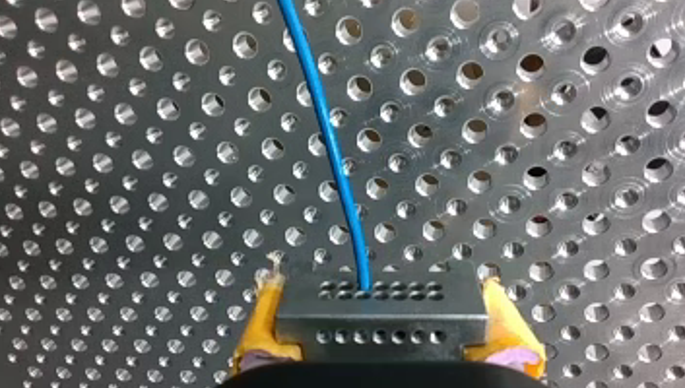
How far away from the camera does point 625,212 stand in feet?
0.683

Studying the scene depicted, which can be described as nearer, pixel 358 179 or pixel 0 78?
pixel 358 179

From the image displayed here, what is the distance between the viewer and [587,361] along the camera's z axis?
23.9 centimetres

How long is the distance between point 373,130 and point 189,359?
0.162 m

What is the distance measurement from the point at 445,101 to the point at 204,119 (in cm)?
9.6

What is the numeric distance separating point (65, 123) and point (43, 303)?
11.0 cm

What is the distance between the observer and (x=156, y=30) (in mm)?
227

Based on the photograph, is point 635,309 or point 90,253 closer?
point 635,309

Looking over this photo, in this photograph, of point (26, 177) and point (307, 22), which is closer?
point (307, 22)

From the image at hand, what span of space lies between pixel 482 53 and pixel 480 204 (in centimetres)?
5.7

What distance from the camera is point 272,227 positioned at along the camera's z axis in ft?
0.828

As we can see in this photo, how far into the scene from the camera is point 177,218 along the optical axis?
263 millimetres

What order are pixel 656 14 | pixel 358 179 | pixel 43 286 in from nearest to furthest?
pixel 656 14
pixel 358 179
pixel 43 286

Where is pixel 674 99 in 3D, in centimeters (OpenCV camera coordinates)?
(10.8, -3.1, 18.8)

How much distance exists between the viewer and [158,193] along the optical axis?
0.260 meters

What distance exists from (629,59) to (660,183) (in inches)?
1.81

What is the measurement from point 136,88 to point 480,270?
15.8 cm

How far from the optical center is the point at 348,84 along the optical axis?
8.49 inches

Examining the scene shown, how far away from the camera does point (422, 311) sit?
10.6cm

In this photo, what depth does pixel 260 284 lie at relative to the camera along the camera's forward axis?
0.267m

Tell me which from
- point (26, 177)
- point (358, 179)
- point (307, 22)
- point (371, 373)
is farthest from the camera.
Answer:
point (26, 177)

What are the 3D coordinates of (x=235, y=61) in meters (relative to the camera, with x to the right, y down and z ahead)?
(-0.040, -0.049, 0.223)

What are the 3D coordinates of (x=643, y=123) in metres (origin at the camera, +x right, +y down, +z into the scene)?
(0.101, -0.024, 0.194)
